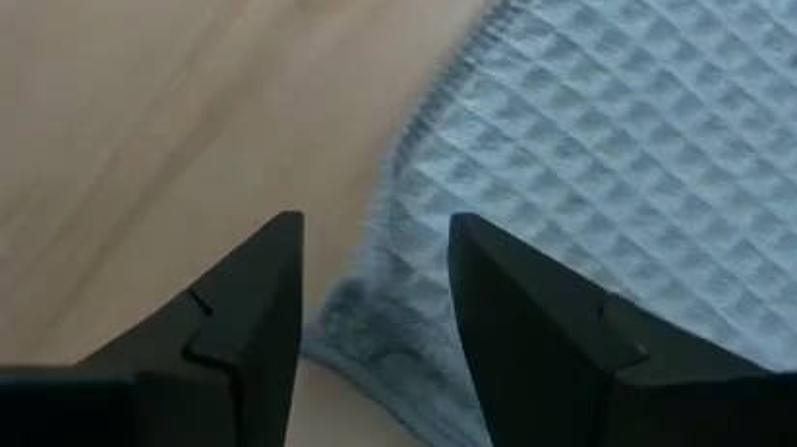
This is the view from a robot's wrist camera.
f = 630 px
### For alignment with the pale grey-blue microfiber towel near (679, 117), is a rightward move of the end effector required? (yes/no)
Yes

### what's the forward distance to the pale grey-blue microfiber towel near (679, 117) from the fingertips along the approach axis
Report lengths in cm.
2.9 centimetres

